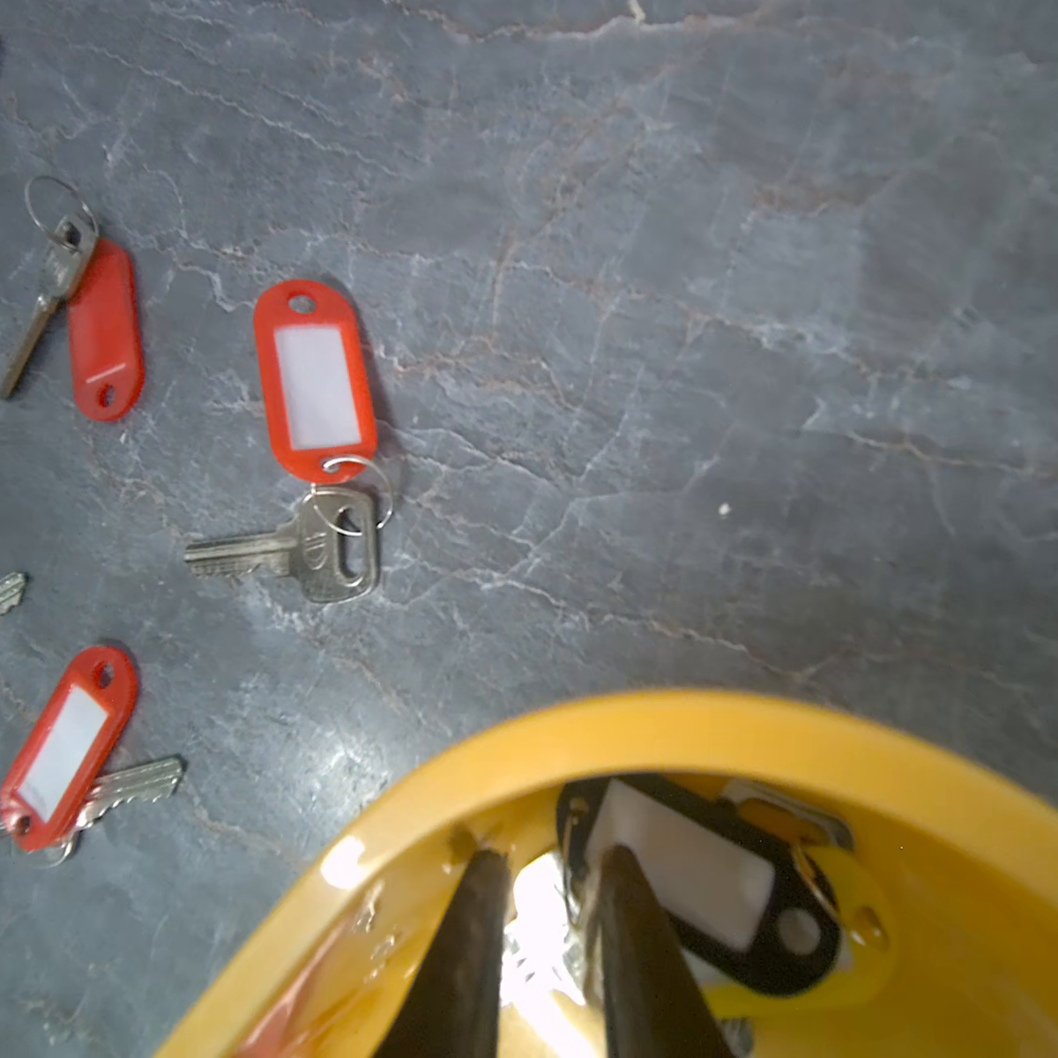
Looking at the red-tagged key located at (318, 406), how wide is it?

0.022 m

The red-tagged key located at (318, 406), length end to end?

0.049 m

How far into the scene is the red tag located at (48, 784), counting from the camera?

0.144 m

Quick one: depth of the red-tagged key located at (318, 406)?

0.131 m

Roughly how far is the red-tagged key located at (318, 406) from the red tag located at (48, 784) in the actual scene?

0.111 m

